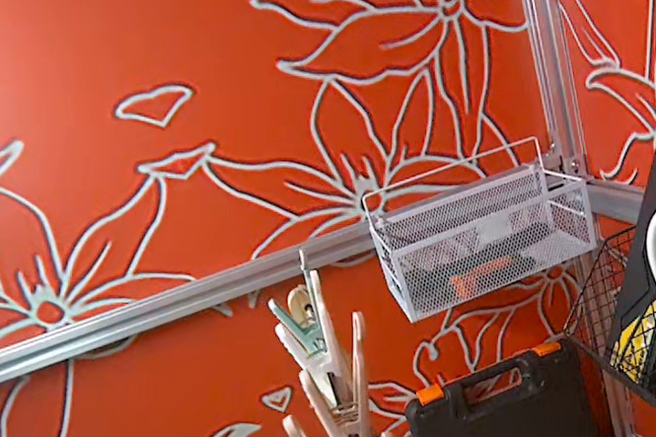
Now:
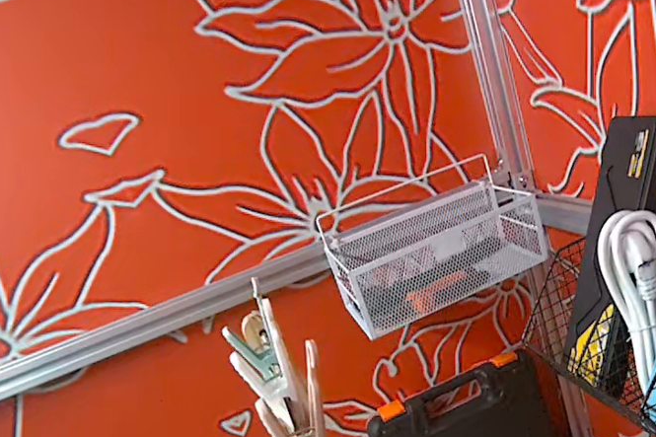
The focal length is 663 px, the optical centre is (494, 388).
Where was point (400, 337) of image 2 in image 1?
[442, 321]
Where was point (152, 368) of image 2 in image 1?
[197, 340]
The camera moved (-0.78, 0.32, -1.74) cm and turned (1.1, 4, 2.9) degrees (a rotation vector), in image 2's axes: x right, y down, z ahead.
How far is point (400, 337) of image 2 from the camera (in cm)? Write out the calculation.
Same point in image 1: (442, 321)
Lens distortion: small
Corrected for the turn = (442, 321) rotated by (-1.1, -4, -2.9) degrees = (392, 337)
Disparity in x = 392 − 400 = -8 px, too small to triangulate
Estimated depth ≈ 97.4 cm
